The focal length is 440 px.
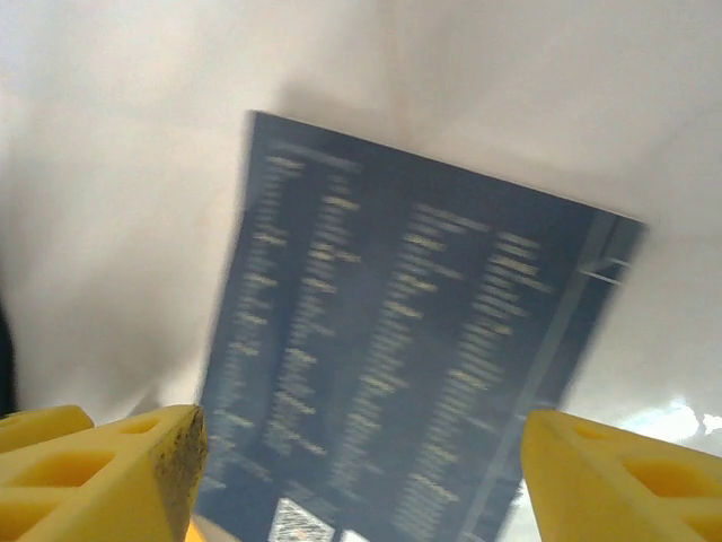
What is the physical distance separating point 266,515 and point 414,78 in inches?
7.28

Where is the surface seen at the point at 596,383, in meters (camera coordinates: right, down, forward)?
(0.071, 0.034, 0.132)

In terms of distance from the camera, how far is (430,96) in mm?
145

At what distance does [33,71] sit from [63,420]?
194 mm

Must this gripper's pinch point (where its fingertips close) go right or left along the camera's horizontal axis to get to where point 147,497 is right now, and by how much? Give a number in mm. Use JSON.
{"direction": "left", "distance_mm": 36}

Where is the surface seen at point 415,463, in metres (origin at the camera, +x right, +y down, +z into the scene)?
(0.020, 0.068, 0.155)

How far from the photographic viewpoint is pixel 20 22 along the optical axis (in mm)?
247

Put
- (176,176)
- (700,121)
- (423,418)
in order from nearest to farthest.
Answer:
(700,121) < (423,418) < (176,176)

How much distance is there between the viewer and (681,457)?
0.232 feet

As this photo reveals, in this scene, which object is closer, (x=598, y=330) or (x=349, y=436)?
(x=598, y=330)

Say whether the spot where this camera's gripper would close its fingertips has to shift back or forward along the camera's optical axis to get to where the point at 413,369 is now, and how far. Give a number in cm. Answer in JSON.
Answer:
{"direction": "forward", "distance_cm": 5.7}

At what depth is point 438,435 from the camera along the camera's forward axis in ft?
0.49

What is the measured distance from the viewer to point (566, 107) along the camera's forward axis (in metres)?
0.13

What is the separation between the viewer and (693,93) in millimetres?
112

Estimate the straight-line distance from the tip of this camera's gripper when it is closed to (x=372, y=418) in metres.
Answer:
0.07

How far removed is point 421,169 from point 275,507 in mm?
152

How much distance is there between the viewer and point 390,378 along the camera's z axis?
155mm

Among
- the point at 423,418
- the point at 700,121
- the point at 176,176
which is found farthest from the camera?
the point at 176,176

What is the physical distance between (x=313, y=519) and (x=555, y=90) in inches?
7.09

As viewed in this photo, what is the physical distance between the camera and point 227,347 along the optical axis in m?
0.18

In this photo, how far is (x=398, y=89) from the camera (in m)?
0.15

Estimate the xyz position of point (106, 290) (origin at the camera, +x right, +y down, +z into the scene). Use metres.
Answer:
(-0.139, 0.011, 0.242)

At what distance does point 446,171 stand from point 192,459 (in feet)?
0.34

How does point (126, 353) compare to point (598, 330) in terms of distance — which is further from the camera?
point (126, 353)

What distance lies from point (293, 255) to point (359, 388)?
54 mm

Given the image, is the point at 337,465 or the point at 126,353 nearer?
the point at 337,465

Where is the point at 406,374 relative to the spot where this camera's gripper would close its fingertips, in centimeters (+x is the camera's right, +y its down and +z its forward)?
(1.5, 0.2, 5.8)
